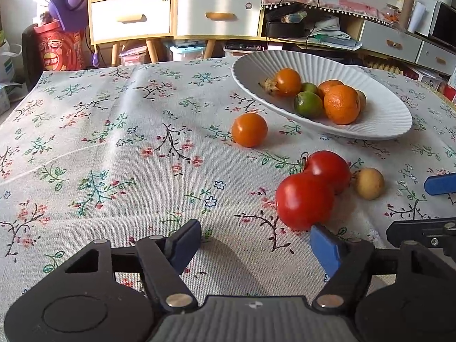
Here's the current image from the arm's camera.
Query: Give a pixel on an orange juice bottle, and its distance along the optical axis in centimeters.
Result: This image doesn't seem to have an orange juice bottle in it.
Query: Point to a tan round fruit, then give the depth in centimeters.
Result: x=368, y=183, 18.3 cm
Query: Find the loose orange. Give the pixel, then the depth in centimeters.
Result: x=249, y=129, 21.3 cm
